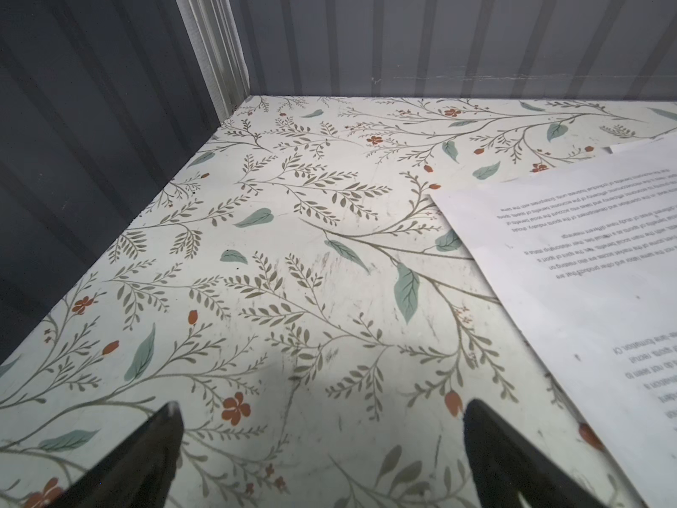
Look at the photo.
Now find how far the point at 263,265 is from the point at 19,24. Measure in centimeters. 24.1 centimeters
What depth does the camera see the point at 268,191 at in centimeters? 25.0 centimeters
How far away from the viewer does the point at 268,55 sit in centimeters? 38.7 centimeters
